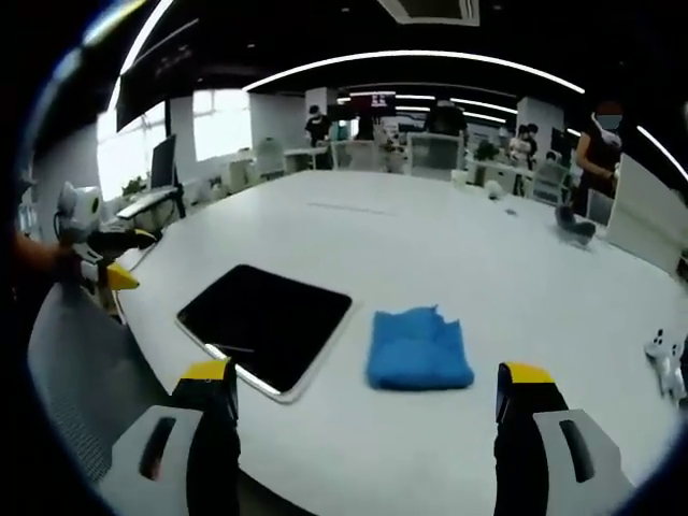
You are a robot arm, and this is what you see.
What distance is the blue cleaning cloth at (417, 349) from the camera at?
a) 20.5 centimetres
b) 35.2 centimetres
a
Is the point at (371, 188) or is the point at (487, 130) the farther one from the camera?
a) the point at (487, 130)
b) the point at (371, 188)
a
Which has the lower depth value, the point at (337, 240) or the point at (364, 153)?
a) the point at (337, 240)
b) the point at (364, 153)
a
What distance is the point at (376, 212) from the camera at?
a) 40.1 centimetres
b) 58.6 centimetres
b
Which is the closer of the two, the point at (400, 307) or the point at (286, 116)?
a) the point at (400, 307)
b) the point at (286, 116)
a
